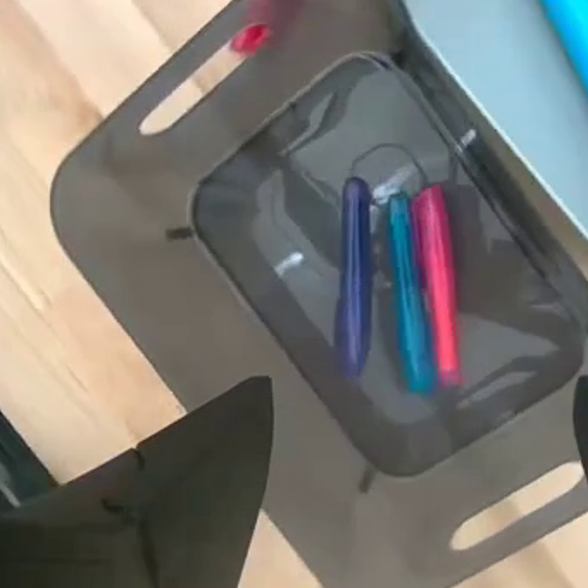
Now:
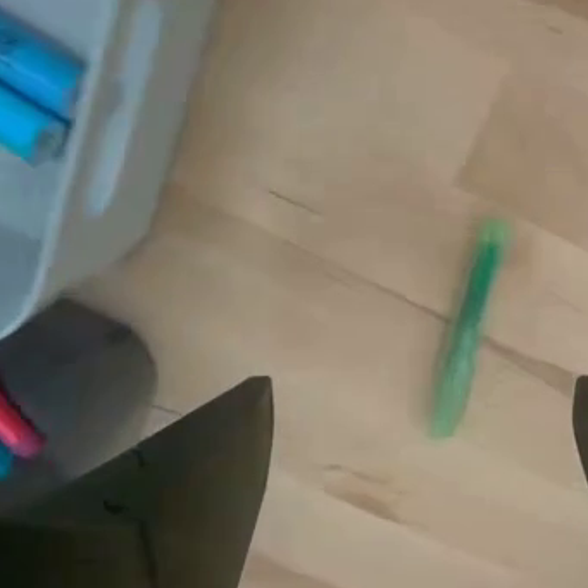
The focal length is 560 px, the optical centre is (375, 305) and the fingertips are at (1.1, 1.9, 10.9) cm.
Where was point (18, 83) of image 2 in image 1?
out of view
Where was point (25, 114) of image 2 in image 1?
out of view
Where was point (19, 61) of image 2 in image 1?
out of view
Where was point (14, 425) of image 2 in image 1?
[455, 355]
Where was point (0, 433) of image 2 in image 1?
[442, 357]
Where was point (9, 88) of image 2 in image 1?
out of view
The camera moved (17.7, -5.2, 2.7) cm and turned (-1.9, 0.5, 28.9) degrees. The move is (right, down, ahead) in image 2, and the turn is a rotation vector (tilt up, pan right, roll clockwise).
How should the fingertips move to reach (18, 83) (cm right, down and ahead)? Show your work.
Same point in image 1: out of view, so can't triangulate
Depth ≈ 18.2 cm
Right of the camera ≈ -11.8 cm
Down from the camera ≈ -7.3 cm
Offset = (right, down, depth) - fingertips = (-11.8, -7.3, 18.2) - (1.1, 1.9, 10.9) = (-12.9, -9.2, 7.3) cm
If I closed now, would that point be between the fingertips? no
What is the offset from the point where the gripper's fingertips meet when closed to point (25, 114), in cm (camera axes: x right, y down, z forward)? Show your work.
Same point in image 1: out of view, so can't triangulate
Depth ≈ 18.5 cm
Right of the camera ≈ -11.7 cm
Down from the camera ≈ -6.4 cm
Offset = (right, down, depth) - fingertips = (-11.7, -6.4, 18.5) - (1.1, 1.9, 10.9) = (-12.8, -8.3, 7.6) cm
If I closed now, would that point be between the fingertips? no
